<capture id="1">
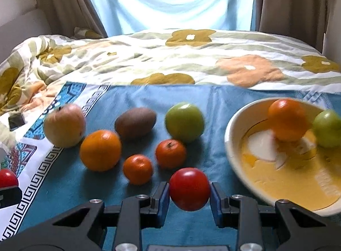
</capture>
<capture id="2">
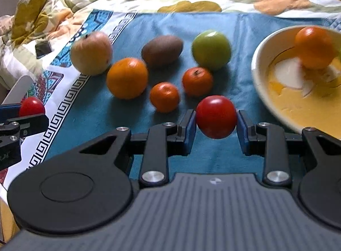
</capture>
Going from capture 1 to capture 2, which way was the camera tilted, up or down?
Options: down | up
down

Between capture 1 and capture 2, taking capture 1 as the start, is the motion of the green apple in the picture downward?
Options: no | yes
no

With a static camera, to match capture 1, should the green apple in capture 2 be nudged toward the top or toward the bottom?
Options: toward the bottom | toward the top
toward the bottom

